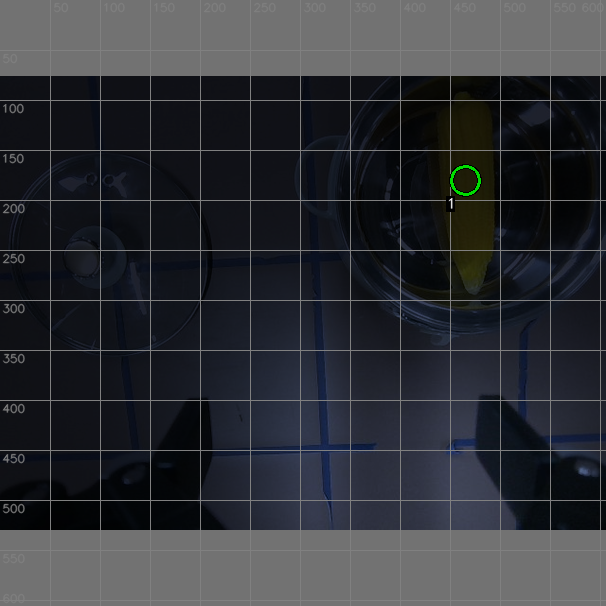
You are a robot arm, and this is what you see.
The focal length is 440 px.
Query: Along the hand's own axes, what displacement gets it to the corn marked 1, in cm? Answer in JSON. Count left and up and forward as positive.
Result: {"left_cm": -12.2, "up_cm": 9.6, "forward_cm": 26.8}
